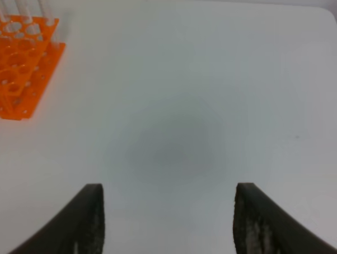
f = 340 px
In which lateral direction, left or right, does the rack at pixel <12, 68> sit relative to the gripper? Reply in plain English.
The rack at pixel <12, 68>? left.

7 inches forward along the gripper axis — would that still leave it short of the rack at pixel <12, 68>? Reply YES or NO.
YES

